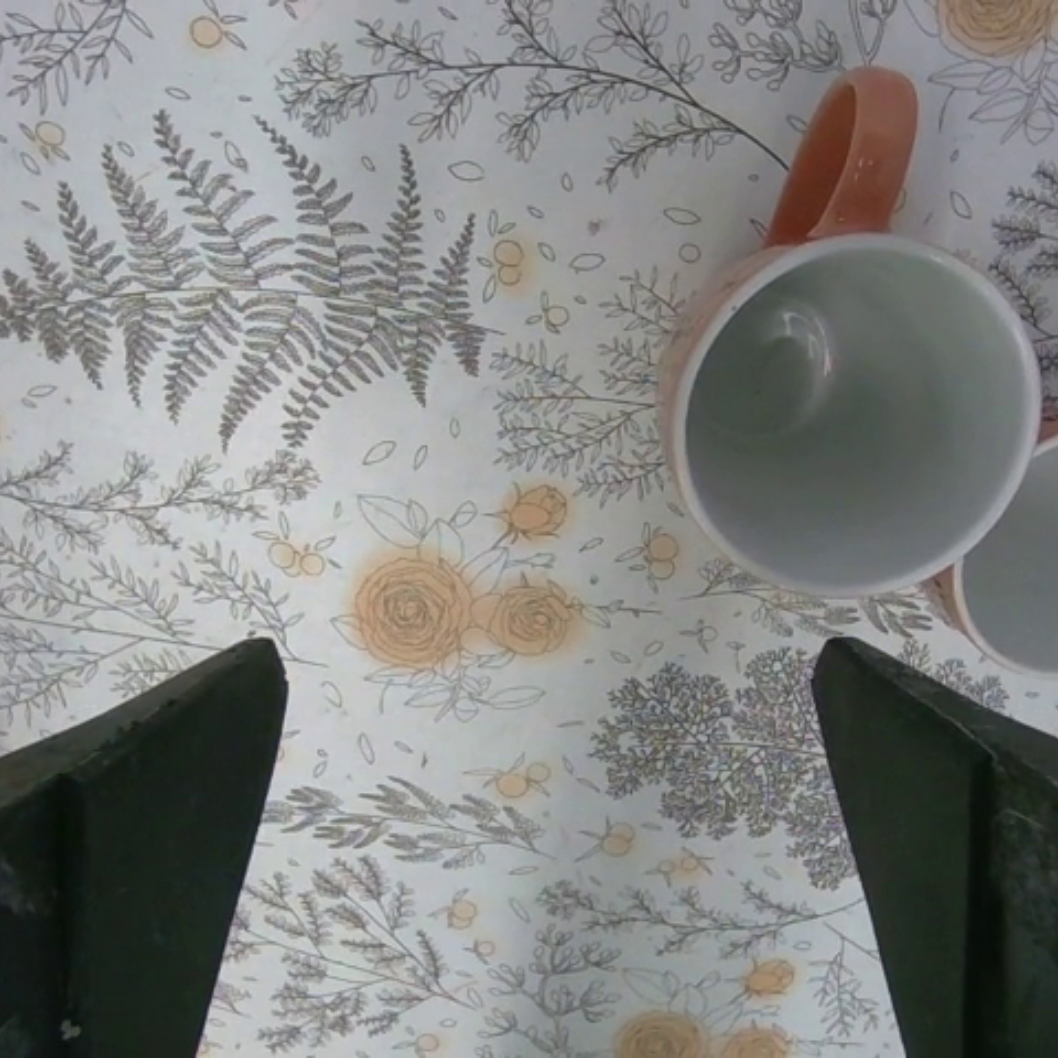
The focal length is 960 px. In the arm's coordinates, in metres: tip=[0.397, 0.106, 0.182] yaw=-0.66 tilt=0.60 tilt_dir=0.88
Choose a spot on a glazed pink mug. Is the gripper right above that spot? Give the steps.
Glazed pink mug: at (845, 362)
Spot straight below the gripper: (542, 453)
Offset right in the image ≈ 0.095 m
Offset up in the image ≈ 0.029 m
Image right, in the arm's axes = (cos(yaw), sin(yaw)) = (cos(-0.66), sin(-0.66)) = (0.790, -0.613)
Image up, in the arm's axes = (-sin(yaw), cos(yaw)) = (0.613, 0.790)
Move = offset right · image right + offset up · image up = 0.095 · (0.790, -0.613) + 0.029 · (0.613, 0.790) = (0.093, -0.035) m
Goal = tip + move = (0.397, 0.106) + (0.093, -0.035) = (0.490, 0.071) m
Distance to move = √(0.093² + (-0.035)²) = 0.099 m
Lined up (within 0.02 m)? 0.099 ≥ 0.02, so no
